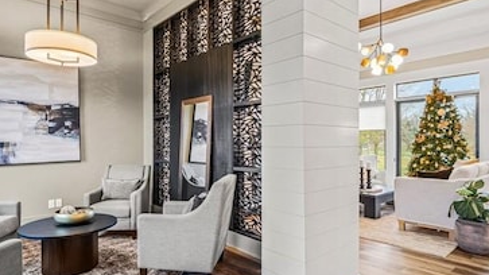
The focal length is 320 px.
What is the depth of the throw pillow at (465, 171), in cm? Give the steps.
Endpoints: (450, 174), (478, 171)
Real span ~ 34.3 cm
Apparent span = sqrt((478 - 450)**2 + (174 - 171)**2) = 28 px
Depth = focal length * real span / apparent span = 320 * 34.3 / 28 = 392.0 cm
